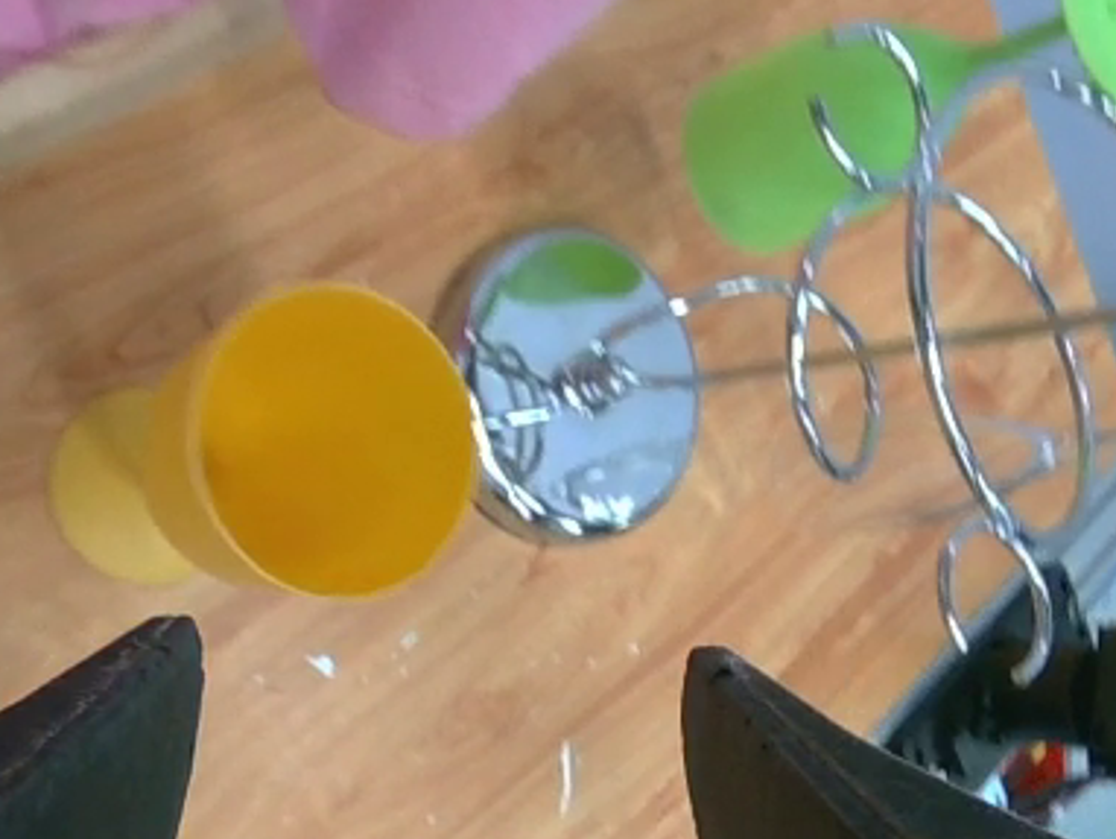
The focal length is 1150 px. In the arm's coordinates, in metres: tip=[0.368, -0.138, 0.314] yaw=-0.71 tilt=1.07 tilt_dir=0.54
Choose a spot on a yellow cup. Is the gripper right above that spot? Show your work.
Yellow cup: pixel (296, 457)
Where the gripper would land: (26, 634)
Gap right in the image ≈ 0.067 m
Gap up in the image ≈ 0.060 m
Image right, in the arm's axes = (cos(yaw), sin(yaw)) = (cos(-0.71), sin(-0.71)) = (0.758, -0.652)
Image up, in the arm's axes = (-sin(yaw), cos(yaw)) = (0.652, 0.758)
Move = gap right × image right + gap up × image up = 0.067 × (0.758, -0.652) + 0.060 × (0.652, 0.758) = (0.090, 0.002) m
New position = tip + move = (0.368, -0.138) + (0.090, 0.002) = (0.458, -0.136) m
Length of the move = √(0.090² + 0.002²) = 0.090 m
Lined up (within 0.02 m)? 0.090 ≥ 0.02, so no
